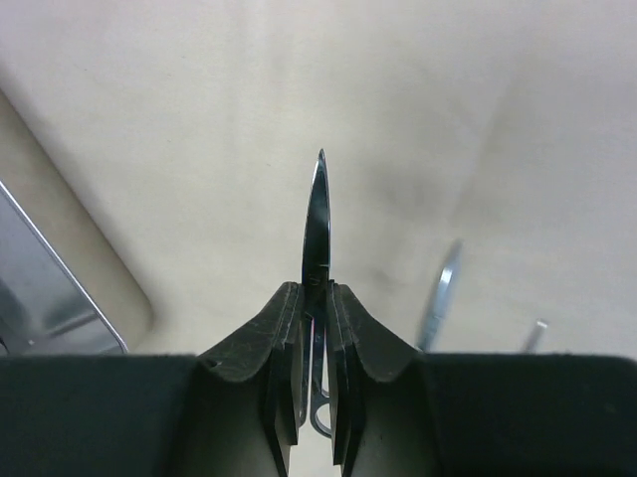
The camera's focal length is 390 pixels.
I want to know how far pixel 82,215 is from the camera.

24.1 centimetres

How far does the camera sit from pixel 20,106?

22.3 centimetres

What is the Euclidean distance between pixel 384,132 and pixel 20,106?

20.8 centimetres

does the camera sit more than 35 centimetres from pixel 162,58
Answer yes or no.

no

